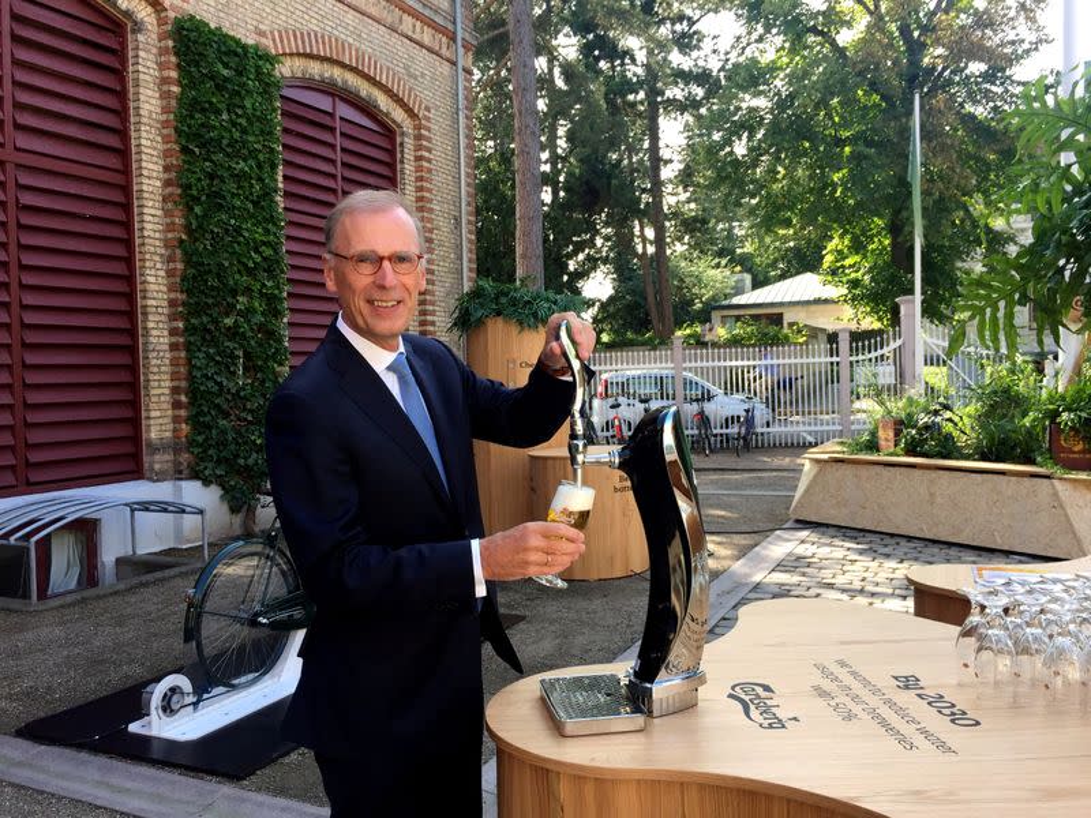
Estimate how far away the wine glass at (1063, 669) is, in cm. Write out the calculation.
Edges: (1070, 624), (1070, 699)
Actual span ≈ 16.5 cm
Span in the image = 699 - 624 = 75 px
Focal length ≈ 910 px
Depth = focal length * actual span / span in the image = 910 * 16.5 / 75 = 200.2 cm
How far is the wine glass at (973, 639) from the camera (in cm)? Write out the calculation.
Edges: (972, 591), (978, 677)
Actual span ≈ 20.2 cm
Span in the image = sqrt((978 - 972)^2 + (677 - 591)^2) = 86 px
Depth = focal length * actual span / span in the image = 910 * 20.2 / 86 = 213.7 cm
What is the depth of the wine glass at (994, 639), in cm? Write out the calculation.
Edges: (994, 607), (994, 683)
Actual span ≈ 17.3 cm
Span in the image = 683 - 607 = 76 px
Depth = focal length * actual span / span in the image = 910 * 17.3 / 76 = 207.1 cm
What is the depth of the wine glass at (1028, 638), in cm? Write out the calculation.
Edges: (1028, 601), (1033, 685)
Actual span ≈ 18.7 cm
Span in the image = sqrt((1033 - 1028)^2 + (685 - 601)^2) = 84 px
Depth = focal length * actual span / span in the image = 910 * 18.7 / 84 = 202.6 cm
